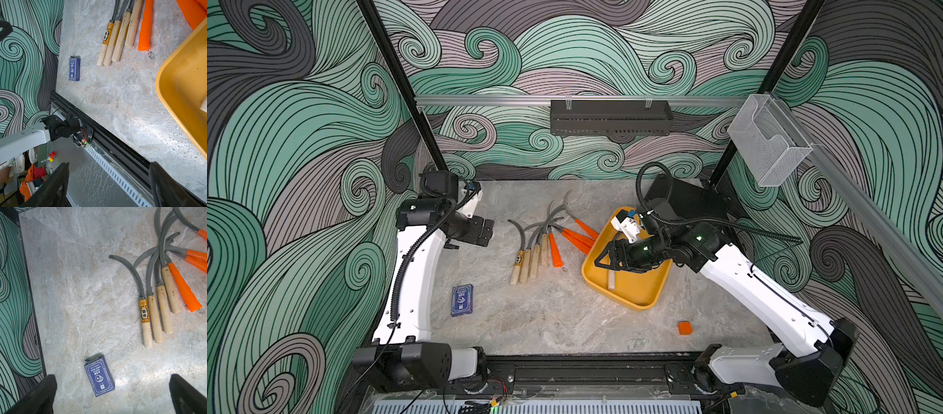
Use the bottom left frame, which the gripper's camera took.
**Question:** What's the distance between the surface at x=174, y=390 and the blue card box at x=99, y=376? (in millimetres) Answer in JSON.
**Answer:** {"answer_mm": 285}

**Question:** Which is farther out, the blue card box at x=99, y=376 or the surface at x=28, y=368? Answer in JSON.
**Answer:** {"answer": "surface at x=28, y=368"}

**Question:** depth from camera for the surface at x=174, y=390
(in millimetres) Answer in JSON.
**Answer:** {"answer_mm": 83}

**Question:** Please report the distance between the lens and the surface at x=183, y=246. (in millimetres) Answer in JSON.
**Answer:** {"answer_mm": 333}

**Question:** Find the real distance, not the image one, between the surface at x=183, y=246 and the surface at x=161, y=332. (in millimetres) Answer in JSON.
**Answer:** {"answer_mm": 253}

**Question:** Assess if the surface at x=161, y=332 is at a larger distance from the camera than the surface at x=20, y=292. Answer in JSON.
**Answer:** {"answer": false}

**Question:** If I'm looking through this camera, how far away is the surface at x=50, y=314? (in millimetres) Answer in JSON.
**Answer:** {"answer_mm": 390}

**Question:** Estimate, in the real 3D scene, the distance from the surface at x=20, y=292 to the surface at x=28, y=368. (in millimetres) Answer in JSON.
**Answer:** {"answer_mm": 238}

